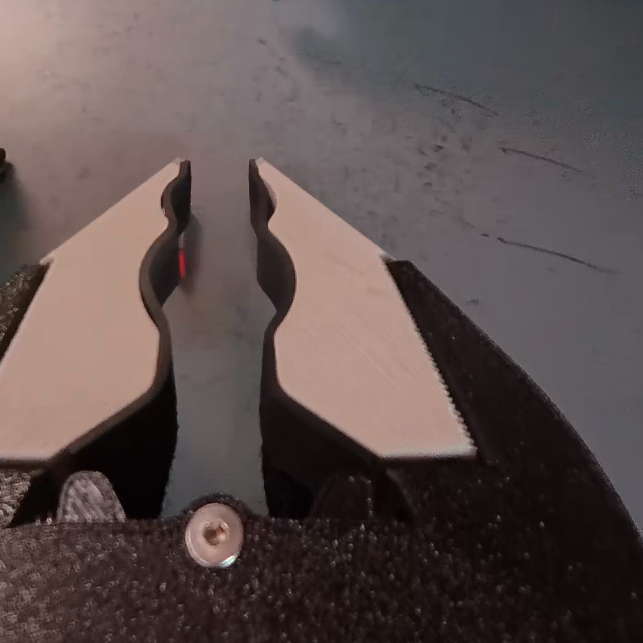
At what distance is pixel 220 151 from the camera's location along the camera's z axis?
172mm

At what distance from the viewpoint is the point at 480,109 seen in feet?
0.657

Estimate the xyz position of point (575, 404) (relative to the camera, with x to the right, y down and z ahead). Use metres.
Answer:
(0.080, 0.023, 0.193)

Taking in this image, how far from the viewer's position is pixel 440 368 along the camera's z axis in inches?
3.27

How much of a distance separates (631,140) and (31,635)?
24.4 centimetres

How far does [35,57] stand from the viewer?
0.516ft

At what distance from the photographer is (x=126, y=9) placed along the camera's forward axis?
16.8 cm

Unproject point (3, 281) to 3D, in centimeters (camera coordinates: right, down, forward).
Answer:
(-10.5, -1.3, 14.9)

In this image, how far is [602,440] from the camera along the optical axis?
0.635 feet

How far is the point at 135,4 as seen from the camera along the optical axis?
169 mm

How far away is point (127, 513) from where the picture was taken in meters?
0.152

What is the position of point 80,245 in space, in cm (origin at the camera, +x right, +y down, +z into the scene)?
(-4.8, -1.5, 9.2)

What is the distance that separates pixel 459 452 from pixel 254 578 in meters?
0.032

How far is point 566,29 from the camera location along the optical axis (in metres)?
0.214
